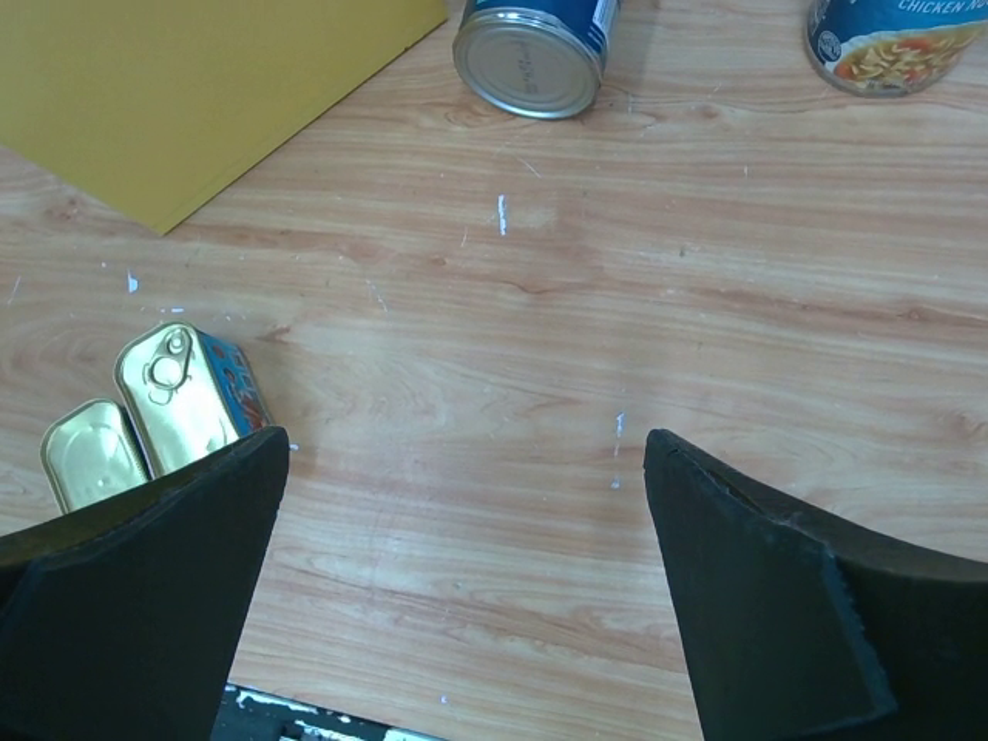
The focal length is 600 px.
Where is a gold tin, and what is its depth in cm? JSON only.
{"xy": [90, 454], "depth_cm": 32.7}
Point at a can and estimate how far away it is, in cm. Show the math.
Location: (530, 54)
Edge pixels: (454, 59), (605, 59)
Span in pixels = 605 - 454 = 151 px
Real span ≈ 8.3 cm
Depth = focal length × real span / span in pixels = 600 × 8.3 / 151 = 33.0 cm
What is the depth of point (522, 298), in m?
0.351
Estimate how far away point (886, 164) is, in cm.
33.0
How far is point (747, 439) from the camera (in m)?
0.316
